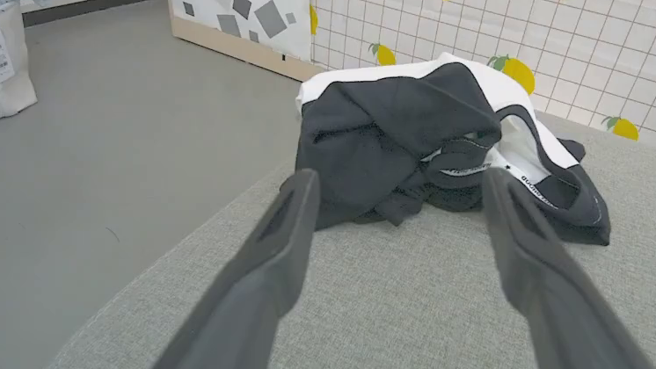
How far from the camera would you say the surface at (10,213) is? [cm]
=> 88.9
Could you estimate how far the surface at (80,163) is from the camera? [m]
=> 1.015
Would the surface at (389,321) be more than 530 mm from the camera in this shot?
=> Nope
